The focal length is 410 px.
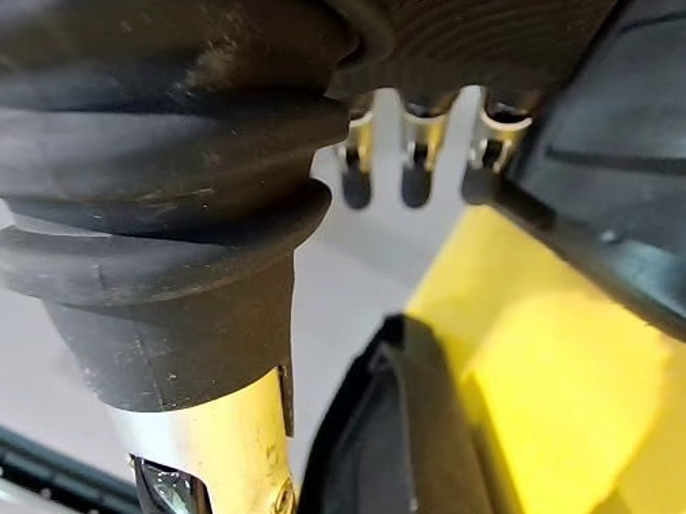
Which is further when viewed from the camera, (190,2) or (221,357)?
(221,357)

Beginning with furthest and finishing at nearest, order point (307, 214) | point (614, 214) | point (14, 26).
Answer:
point (614, 214)
point (307, 214)
point (14, 26)

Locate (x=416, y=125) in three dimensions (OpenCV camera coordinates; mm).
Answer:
(26, -47, 144)

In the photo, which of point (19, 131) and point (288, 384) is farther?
point (288, 384)

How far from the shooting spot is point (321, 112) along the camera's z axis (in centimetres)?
6.2

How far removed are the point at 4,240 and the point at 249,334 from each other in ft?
0.126

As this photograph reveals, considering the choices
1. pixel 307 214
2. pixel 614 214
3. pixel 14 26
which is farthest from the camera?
pixel 614 214

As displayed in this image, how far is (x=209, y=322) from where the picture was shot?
0.220ft

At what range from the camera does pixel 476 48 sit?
0.073m

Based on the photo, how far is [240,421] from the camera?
0.264 feet

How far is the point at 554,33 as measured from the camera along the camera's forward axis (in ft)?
0.229

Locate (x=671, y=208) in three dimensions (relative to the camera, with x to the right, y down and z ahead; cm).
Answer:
(8.2, -1.2, 9.7)

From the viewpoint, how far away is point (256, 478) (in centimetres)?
8.8

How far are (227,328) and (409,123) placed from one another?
10.7cm

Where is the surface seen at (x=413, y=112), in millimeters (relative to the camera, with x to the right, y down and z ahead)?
(24, -49, 137)

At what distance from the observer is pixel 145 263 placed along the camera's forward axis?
0.188 feet

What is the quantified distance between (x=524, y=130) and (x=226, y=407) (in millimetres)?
117

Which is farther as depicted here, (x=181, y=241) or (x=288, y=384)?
(x=288, y=384)

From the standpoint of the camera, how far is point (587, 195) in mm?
111

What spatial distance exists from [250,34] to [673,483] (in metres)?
0.139

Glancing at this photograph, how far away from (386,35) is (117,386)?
0.236 feet

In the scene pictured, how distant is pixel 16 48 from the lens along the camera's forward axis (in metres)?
0.042

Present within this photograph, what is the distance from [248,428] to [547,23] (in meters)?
0.093
